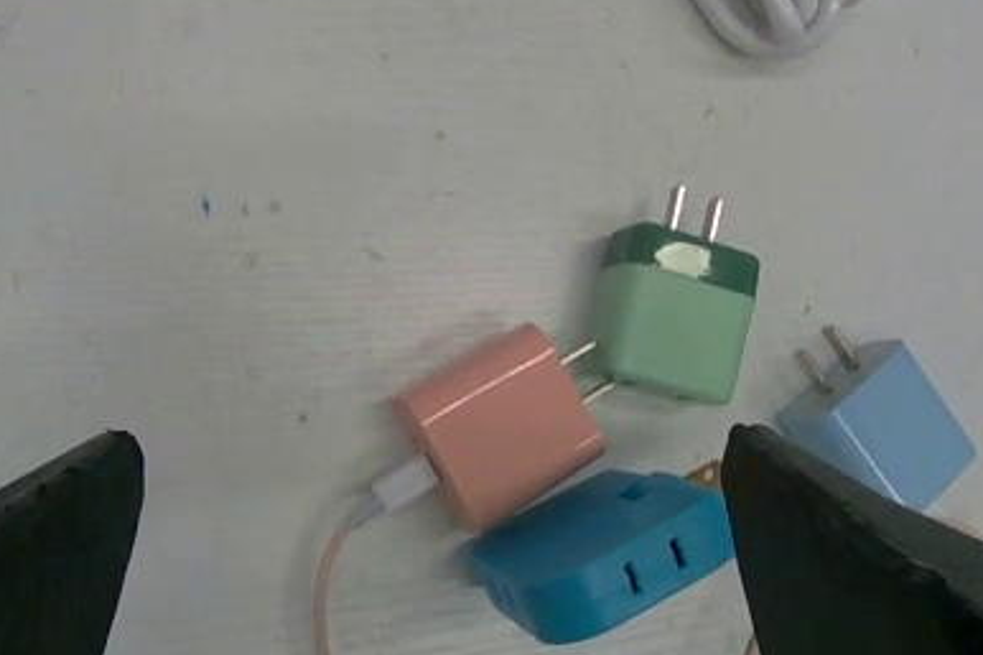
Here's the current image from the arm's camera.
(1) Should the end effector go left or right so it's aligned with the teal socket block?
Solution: right
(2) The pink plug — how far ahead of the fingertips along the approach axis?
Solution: 65 millimeters
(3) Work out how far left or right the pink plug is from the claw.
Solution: right: 11 millimeters
